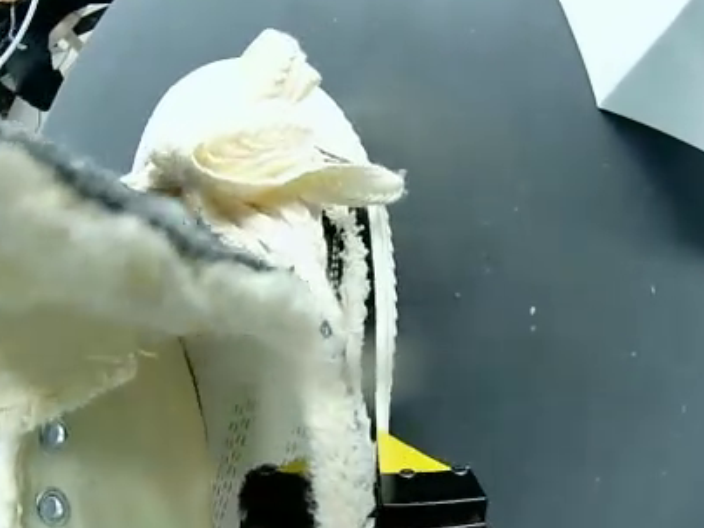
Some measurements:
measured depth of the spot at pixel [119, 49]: 19.5 centimeters
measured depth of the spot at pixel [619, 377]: 13.5 centimeters
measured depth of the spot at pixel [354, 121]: 16.6 centimeters
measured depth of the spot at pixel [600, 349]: 13.9 centimeters
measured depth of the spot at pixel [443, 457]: 13.3 centimeters
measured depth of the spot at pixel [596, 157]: 15.9 centimeters
